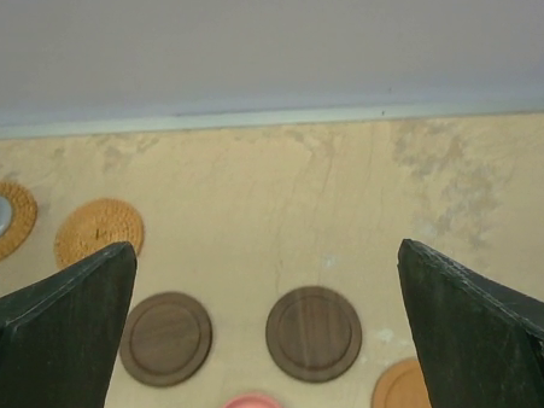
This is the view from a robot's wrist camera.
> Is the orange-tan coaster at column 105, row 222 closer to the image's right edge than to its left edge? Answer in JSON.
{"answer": "no"}
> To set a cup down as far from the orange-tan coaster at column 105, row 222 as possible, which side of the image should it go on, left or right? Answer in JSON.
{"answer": "right"}
